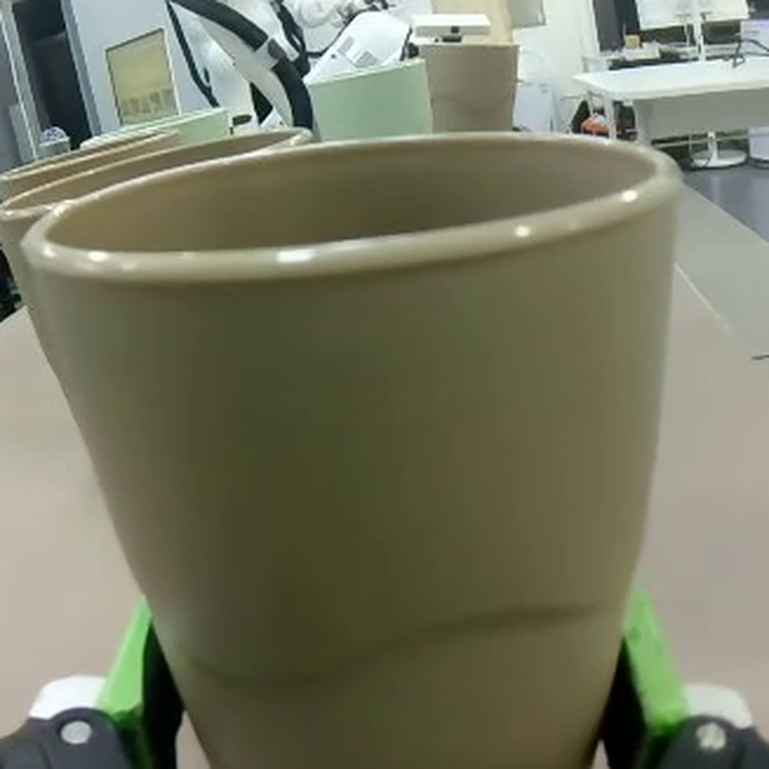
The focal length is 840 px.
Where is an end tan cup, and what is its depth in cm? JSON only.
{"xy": [363, 368], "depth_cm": 6.4}
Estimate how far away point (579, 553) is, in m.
0.078
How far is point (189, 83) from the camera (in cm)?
309.4
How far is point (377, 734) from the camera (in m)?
0.083
